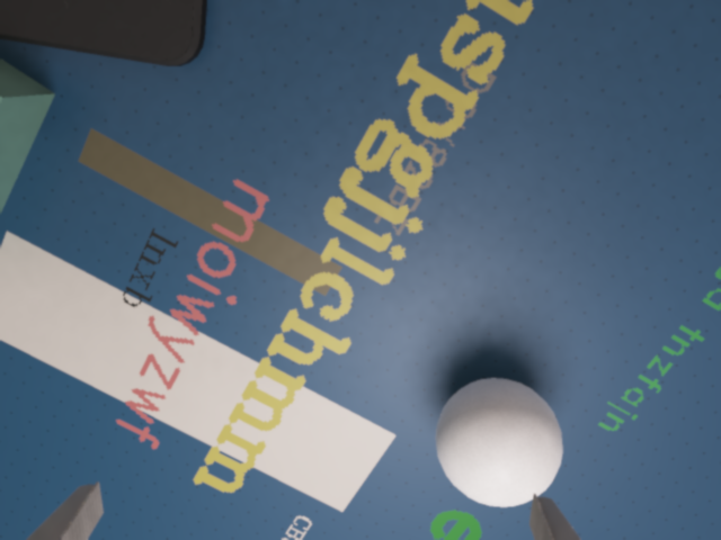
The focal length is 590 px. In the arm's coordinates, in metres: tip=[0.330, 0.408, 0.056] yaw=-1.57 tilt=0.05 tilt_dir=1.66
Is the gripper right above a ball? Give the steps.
Ball: pixel (499, 442)
Where the gripper would land: (346, 347)
Offset right in the image ≈ 0.052 m
Offset up in the image ≈ -0.011 m
Image right, in the arm's axes = (cos(yaw), sin(yaw)) = (cos(-1.57), sin(-1.57)) = (0.001, -1.000)
Image up, in the arm's axes = (-sin(yaw), cos(yaw)) = (1.000, 0.001)
Move = offset right × image right + offset up × image up = 0.052 × (0.001, -1.000) + (-0.011) × (1.000, 0.001) = (-0.011, -0.052) m
New position = tip + move = (0.330, 0.408) + (-0.011, -0.052) = (0.319, 0.356) m
Length of the move = √((-0.011)² + (-0.052)²) = 0.053 m
Lined up (within 0.02 m)? 0.053 ≥ 0.02, so no
